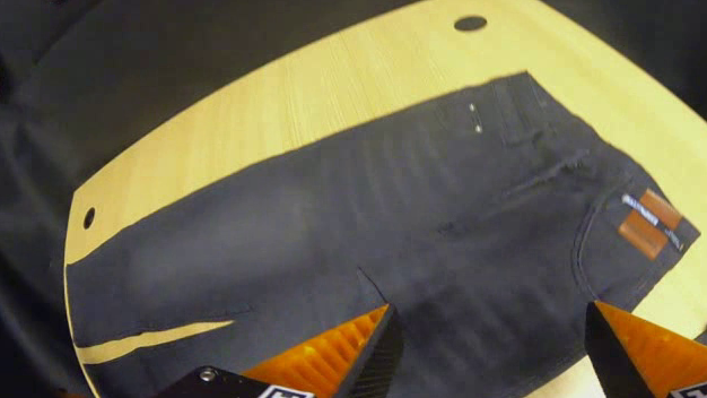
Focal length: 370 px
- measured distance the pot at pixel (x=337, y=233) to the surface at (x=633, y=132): Pot not visible
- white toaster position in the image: Not in view
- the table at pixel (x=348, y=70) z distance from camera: 55 centimetres
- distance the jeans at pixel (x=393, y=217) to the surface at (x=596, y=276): 19 centimetres
